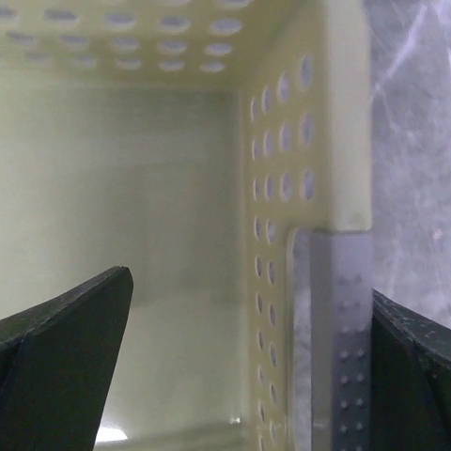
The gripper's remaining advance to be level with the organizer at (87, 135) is 49 millimeters.
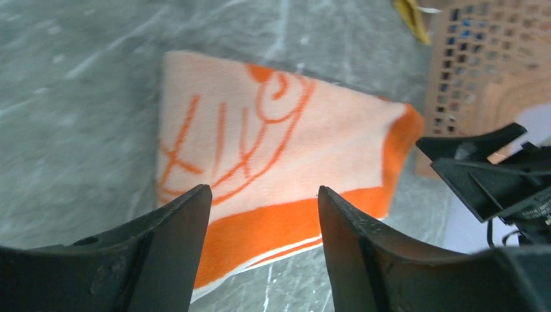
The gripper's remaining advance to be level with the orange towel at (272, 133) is 97 millimeters.
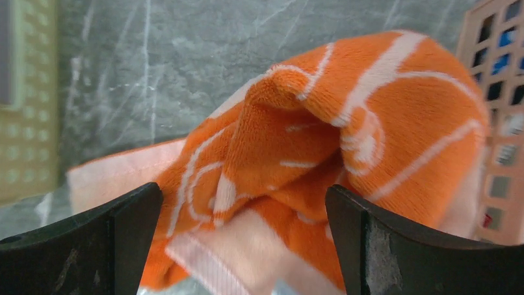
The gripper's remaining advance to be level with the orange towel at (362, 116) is 15 millimeters.
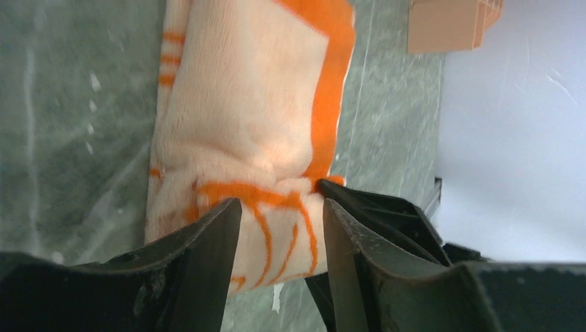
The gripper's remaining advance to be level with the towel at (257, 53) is 92 millimeters.
